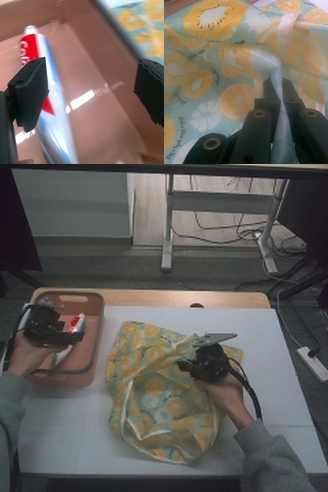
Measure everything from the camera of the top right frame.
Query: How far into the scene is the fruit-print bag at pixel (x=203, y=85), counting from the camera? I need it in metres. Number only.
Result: 0.199
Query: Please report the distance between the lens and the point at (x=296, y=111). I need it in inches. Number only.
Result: 2.9
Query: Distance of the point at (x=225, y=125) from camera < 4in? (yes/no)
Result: No.
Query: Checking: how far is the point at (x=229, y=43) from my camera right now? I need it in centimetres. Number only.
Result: 12.3
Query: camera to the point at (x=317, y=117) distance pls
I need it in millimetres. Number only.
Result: 65
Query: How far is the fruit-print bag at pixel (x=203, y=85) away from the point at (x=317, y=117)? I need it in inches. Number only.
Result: 6.3
